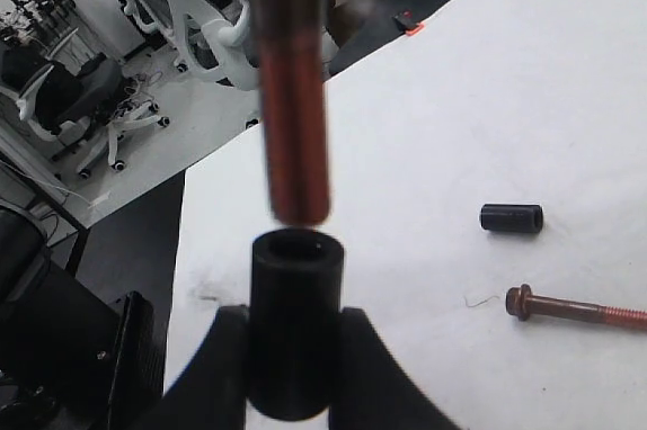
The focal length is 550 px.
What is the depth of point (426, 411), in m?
0.075
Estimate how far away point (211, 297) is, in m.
0.460
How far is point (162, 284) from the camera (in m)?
0.515
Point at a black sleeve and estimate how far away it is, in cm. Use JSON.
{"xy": [297, 296], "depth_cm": 10.0}
